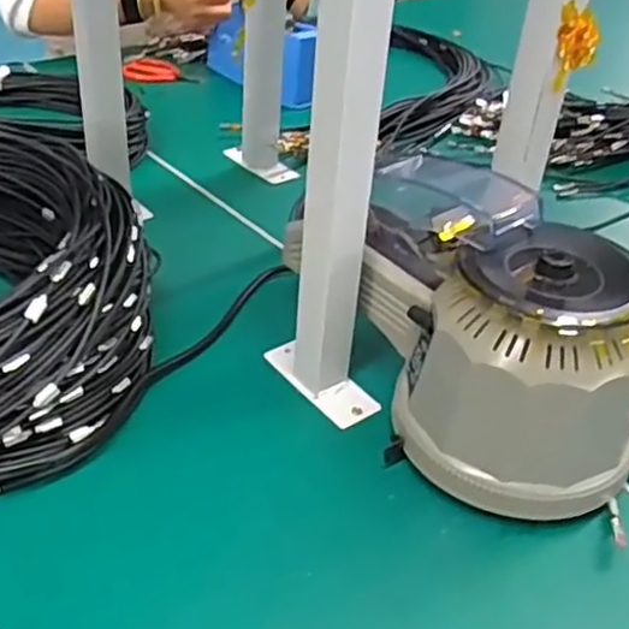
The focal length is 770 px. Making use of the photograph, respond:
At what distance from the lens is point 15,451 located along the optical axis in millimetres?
500

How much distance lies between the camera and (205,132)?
0.970m

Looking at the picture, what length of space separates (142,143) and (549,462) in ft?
2.007

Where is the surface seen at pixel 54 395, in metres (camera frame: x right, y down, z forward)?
(-0.164, 0.051, 0.485)

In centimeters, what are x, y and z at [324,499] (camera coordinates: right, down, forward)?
(0.6, 12.0, 50.1)

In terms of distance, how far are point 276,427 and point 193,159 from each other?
1.495ft

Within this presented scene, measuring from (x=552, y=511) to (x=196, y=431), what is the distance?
24.3cm

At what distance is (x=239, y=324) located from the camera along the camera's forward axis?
639mm

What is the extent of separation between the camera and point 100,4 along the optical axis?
67.5cm

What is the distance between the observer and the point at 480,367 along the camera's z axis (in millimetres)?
457

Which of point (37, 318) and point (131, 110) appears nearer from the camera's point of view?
point (37, 318)

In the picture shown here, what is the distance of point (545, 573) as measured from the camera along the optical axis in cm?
46.9

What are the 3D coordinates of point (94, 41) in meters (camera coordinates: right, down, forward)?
(-0.199, -0.247, 0.694)

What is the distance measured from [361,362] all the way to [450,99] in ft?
1.992

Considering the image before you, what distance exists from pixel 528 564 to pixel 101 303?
0.315 meters

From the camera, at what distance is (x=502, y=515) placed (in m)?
0.493

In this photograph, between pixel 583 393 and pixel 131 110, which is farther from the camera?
pixel 131 110

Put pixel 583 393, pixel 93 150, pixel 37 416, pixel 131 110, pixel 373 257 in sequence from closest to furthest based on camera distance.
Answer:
pixel 583 393, pixel 37 416, pixel 373 257, pixel 93 150, pixel 131 110

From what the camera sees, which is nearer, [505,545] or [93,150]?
[505,545]

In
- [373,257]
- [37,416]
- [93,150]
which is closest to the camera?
[37,416]

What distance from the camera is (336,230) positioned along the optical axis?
0.494m

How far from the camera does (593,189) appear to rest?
92.3 cm

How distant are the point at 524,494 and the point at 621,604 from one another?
0.081 metres
